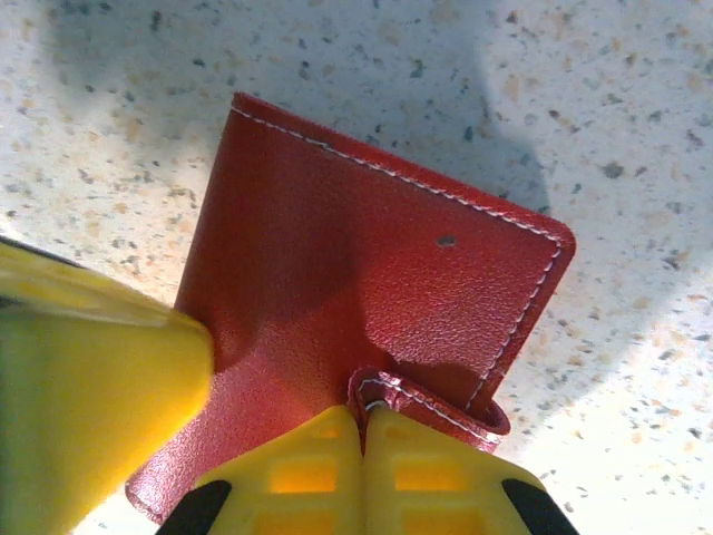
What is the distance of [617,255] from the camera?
95 millimetres

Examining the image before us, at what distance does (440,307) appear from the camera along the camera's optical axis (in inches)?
3.42

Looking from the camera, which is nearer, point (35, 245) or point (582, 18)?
point (582, 18)

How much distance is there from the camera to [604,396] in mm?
105

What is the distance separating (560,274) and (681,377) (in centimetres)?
4.7

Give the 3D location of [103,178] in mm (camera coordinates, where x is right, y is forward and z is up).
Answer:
(-64, 108, 23)

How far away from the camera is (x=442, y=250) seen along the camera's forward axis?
8.4 cm

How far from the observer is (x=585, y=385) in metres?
0.10

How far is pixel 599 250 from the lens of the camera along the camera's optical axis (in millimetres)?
95

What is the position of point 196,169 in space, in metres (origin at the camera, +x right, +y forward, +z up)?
(-0.039, 0.104, 0.024)

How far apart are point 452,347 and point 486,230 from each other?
0.96 inches

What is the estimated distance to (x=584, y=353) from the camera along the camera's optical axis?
10.2 cm

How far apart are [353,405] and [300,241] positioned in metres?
0.04

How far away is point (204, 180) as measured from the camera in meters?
0.10

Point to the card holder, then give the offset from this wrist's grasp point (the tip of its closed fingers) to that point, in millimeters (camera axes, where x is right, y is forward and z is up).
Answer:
[368, 280], offset (1, -5, 33)

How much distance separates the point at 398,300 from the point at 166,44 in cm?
7.7

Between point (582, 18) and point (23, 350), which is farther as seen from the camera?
point (582, 18)

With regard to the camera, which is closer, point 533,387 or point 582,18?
point 582,18
